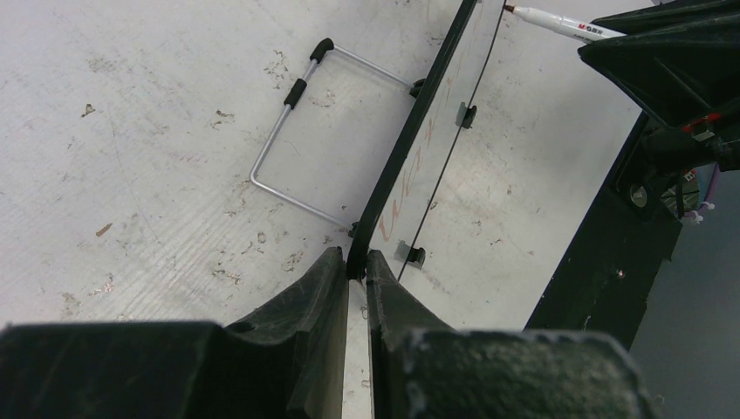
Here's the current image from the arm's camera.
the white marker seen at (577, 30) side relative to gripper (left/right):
right
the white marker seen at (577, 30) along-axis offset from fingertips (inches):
5.9
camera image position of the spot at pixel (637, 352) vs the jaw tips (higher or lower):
lower
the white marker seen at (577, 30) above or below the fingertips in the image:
above
